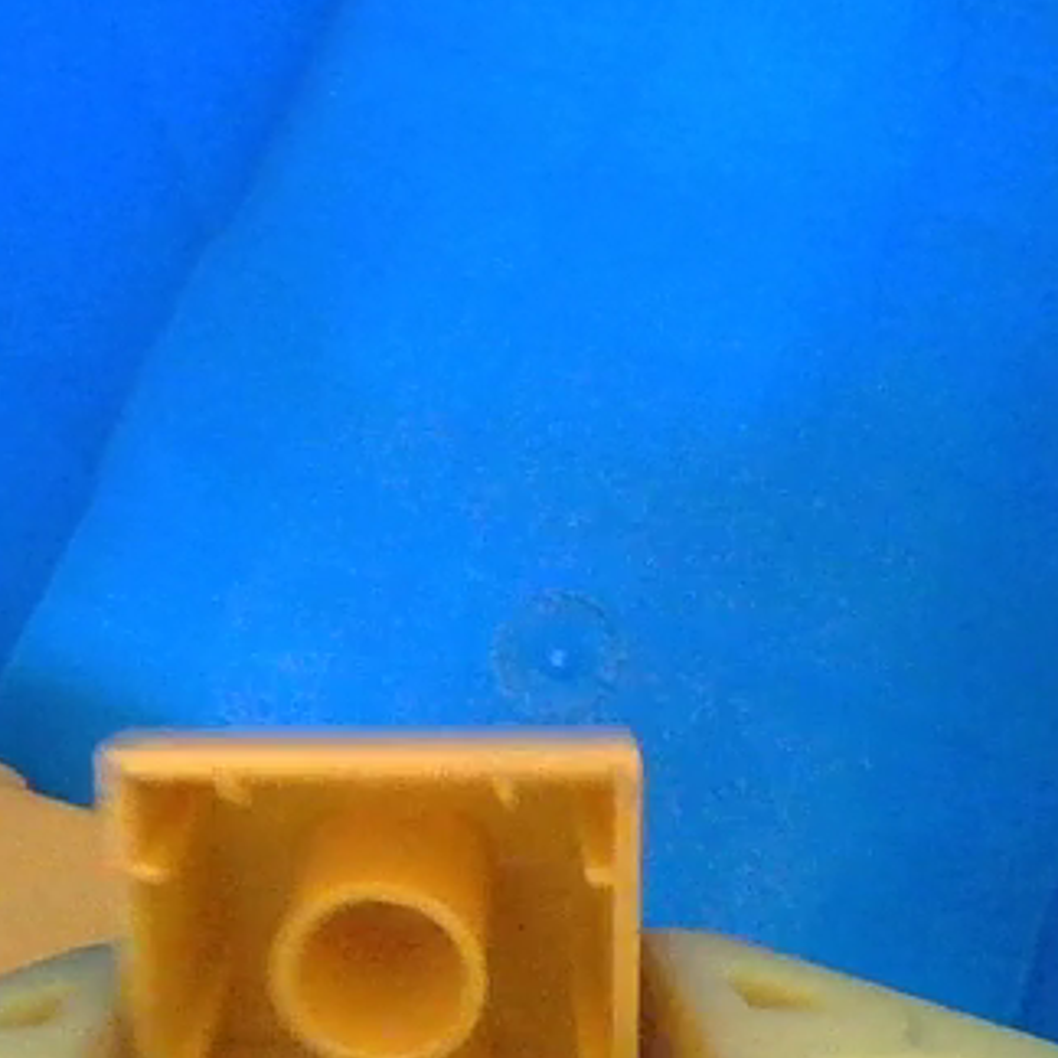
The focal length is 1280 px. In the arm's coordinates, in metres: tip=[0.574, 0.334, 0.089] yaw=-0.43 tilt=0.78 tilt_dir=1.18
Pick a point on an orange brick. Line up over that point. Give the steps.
Orange brick: pixel (373, 876)
Spot straight below the gripper: (400, 1000)
Error right in the picture ≈ 0.000 m
Error up in the picture ≈ 0.008 m
Picture right, in the arm's axes = (cos(yaw), sin(yaw)) = (cos(-0.43), sin(-0.43)) = (0.909, -0.417)
Picture up, in the arm's axes = (-sin(yaw), cos(yaw)) = (0.417, 0.909)
Move = error right × picture right + error up × picture up = 0.000 × (0.909, -0.417) + 0.008 × (0.417, 0.909) = (0.003, 0.007) m
Goal = tip + move = (0.574, 0.334) + (0.003, 0.007) = (0.577, 0.341) m
Distance to move = √(0.003² + 0.007²) = 0.008 m
Lined up already (within 0.02 m)? 0.008 < 0.02, so yes
